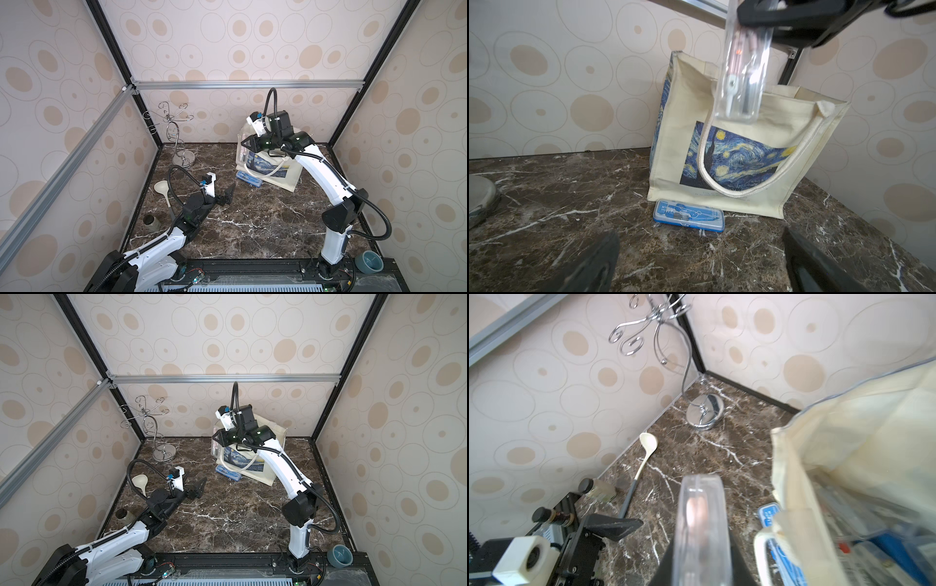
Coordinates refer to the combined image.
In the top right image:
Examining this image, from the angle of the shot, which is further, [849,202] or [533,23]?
[849,202]

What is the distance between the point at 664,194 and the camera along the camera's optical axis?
0.388 meters

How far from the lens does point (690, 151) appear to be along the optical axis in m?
0.326

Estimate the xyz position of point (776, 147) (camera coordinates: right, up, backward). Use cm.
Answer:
(14.5, -0.4, -31.2)

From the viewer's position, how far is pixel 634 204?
0.366 meters

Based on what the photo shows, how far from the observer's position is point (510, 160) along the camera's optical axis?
38.3 centimetres

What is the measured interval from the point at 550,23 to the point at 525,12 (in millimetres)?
36

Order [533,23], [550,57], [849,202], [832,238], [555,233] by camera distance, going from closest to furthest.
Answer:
[555,233]
[533,23]
[550,57]
[832,238]
[849,202]

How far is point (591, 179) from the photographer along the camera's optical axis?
39.5cm

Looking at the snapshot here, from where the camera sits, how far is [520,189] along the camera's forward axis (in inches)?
13.02

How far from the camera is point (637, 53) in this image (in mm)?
455

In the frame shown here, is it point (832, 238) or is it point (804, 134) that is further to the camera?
point (832, 238)

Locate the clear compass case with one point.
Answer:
[742, 75]

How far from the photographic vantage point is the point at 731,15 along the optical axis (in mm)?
149

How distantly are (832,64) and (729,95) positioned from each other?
711 mm

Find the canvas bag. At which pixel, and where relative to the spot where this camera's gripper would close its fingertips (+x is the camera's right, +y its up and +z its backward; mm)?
[785,121], offset (148, 91, -192)

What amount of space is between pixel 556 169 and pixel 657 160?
0.893 feet

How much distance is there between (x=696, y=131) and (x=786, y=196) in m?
0.304

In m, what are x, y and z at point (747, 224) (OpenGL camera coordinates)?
(0.114, -0.178, -0.396)

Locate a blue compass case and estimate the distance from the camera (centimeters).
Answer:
(688, 214), 35.9 centimeters
